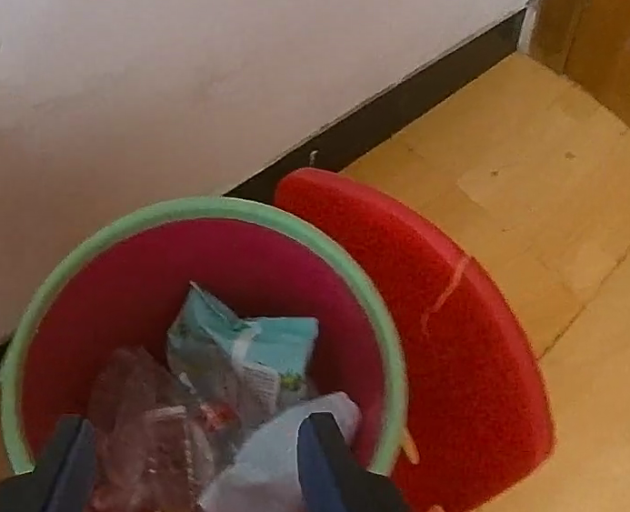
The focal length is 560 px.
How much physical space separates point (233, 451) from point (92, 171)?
1.322 feet

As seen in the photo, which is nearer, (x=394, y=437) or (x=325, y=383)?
(x=394, y=437)

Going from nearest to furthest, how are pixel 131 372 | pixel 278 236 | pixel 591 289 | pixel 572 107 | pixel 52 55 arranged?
pixel 278 236 → pixel 131 372 → pixel 52 55 → pixel 591 289 → pixel 572 107

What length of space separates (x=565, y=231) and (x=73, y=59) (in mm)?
843

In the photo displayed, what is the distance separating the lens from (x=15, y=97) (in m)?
0.496

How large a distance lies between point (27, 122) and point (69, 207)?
0.148 meters

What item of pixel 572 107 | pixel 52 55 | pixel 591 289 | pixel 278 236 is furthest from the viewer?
pixel 572 107

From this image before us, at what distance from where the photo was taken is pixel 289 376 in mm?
374

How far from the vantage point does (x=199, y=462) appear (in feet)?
1.301

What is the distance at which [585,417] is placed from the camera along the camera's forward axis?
0.776 metres

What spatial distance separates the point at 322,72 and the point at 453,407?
589mm

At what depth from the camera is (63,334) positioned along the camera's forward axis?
0.349 m

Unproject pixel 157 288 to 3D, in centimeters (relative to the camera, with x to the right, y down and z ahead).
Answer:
(-11.8, 2.5, 41.1)

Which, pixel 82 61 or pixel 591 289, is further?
pixel 591 289

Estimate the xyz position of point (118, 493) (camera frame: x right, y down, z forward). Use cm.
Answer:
(-14.2, 17.9, 37.4)

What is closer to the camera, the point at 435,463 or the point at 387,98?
the point at 435,463

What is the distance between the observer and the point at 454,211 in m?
0.973

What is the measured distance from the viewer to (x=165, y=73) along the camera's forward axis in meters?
0.621

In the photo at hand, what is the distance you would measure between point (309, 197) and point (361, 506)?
13.26 inches

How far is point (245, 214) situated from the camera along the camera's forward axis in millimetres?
373

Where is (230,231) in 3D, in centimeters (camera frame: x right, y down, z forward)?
(-5.8, -1.7, 38.3)

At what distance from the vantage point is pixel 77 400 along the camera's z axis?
38.6cm

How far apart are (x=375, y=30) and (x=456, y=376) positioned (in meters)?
0.638
